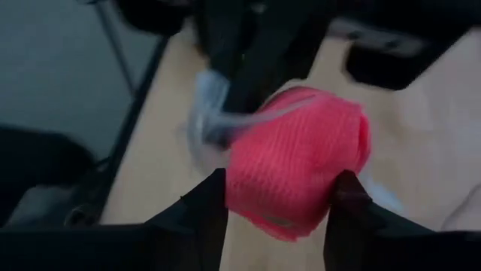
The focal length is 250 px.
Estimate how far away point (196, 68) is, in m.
0.41
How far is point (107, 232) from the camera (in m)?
0.04
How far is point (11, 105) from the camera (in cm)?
136.0
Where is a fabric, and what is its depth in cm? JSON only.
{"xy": [293, 151], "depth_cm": 9.1}
